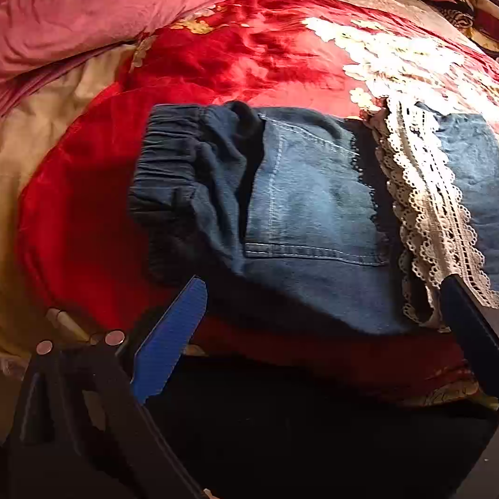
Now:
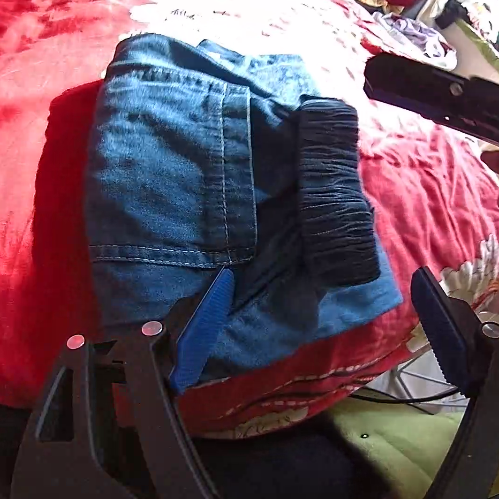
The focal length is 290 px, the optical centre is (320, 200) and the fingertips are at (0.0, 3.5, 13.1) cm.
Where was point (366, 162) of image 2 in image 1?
out of view
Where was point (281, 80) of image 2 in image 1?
[474, 136]
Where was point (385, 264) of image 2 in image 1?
out of view
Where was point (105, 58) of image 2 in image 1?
[348, 108]
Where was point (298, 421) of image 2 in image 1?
[470, 395]
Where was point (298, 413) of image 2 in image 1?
[471, 387]
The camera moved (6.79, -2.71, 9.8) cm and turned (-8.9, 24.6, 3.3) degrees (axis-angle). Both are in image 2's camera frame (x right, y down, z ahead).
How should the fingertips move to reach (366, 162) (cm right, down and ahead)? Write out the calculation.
In image 1: out of view, so can't triangulate
Estimated depth ≈ 26.5 cm
Right of the camera = (x − centre x) × depth / focal length = (366 − 320) × 26.5 / 290 = 4.2 cm
Down from the camera = (y − centre y) × depth / focal length = (162 − 200) × 26.5 / 290 = -3.5 cm
Offset = (right, down, depth) − fingertips = (4.2, -3.5, 26.5) − (0.0, 3.5, 13.1) = (4.2, -7.0, 13.4) cm
If I closed now, would that point be between the fingertips? no
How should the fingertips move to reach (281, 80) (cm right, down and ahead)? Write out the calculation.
In image 1: (474, 136)
Lens distortion: too large to triangulate
Estimated depth ≈ 21.6 cm
Right of the camera ≈ -3.1 cm
Down from the camera ≈ -9.5 cm
Offset = (right, down, depth) − fingertips = (-3.1, -9.5, 21.6) − (0.0, 3.5, 13.1) = (-3.1, -13.0, 8.5) cm
If I closed now, would that point be between the fingertips? no
